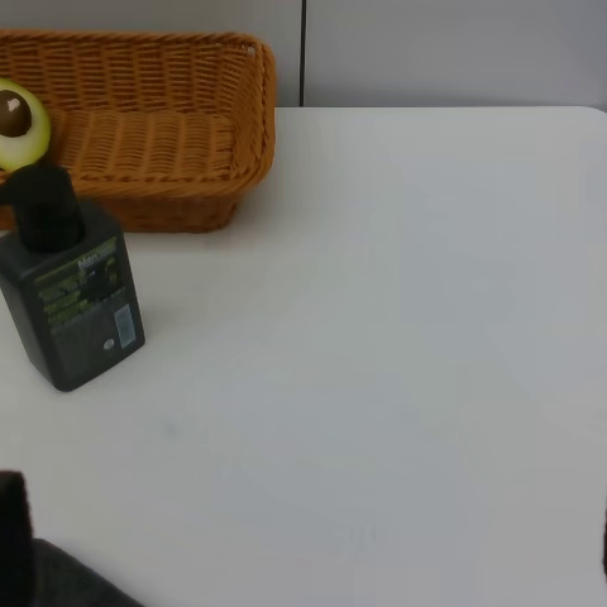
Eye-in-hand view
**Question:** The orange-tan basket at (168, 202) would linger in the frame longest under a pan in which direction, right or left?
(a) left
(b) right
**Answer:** a

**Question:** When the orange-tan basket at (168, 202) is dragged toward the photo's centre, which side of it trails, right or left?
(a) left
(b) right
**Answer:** a

